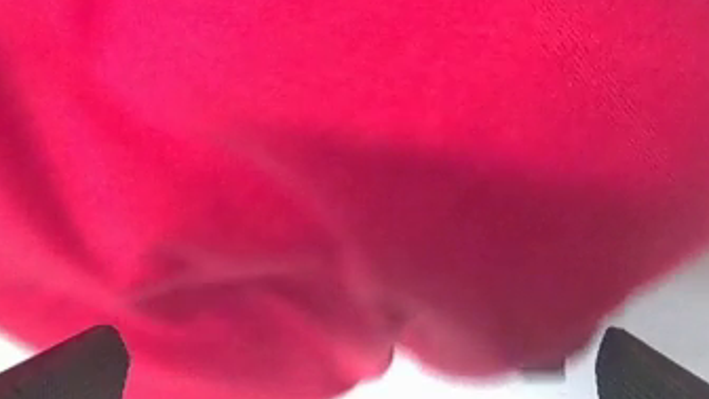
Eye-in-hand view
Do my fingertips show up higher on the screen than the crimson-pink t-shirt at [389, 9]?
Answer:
No.
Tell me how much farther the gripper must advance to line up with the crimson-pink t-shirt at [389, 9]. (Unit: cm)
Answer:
The remaining forward travel before the fingers are even with the crimson-pink t-shirt at [389, 9] is 4.5 centimeters.
